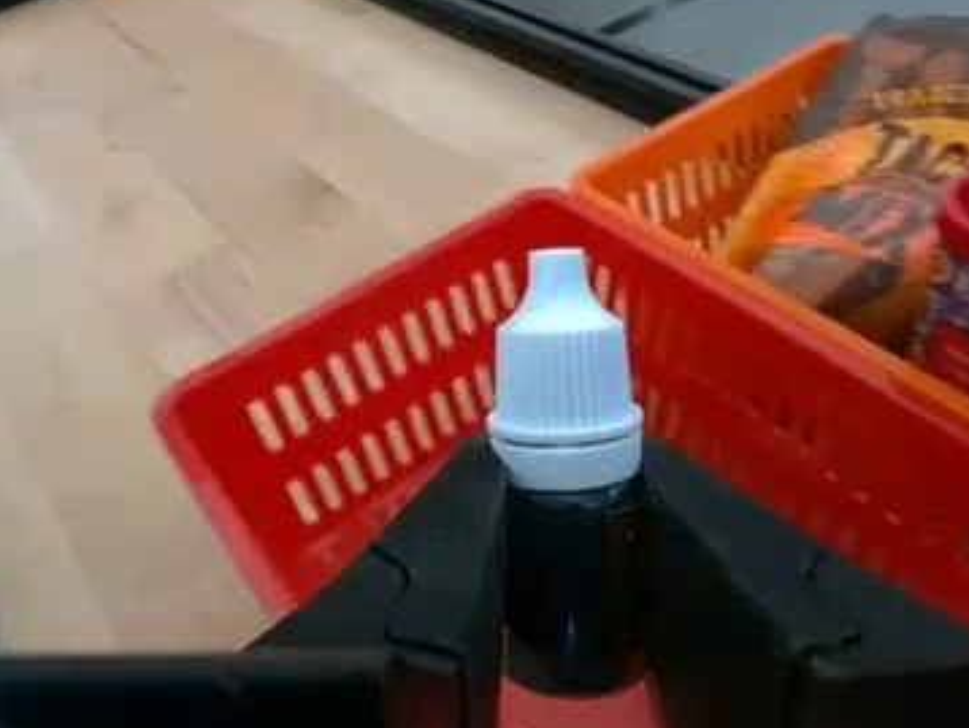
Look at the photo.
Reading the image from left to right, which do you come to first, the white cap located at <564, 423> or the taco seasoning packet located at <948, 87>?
the white cap
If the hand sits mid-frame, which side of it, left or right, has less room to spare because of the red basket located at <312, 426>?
left
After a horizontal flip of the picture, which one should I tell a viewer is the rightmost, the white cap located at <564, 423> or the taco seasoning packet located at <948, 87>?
the white cap
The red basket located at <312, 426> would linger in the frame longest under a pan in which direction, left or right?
left
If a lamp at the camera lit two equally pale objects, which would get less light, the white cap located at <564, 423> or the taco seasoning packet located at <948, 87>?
the taco seasoning packet
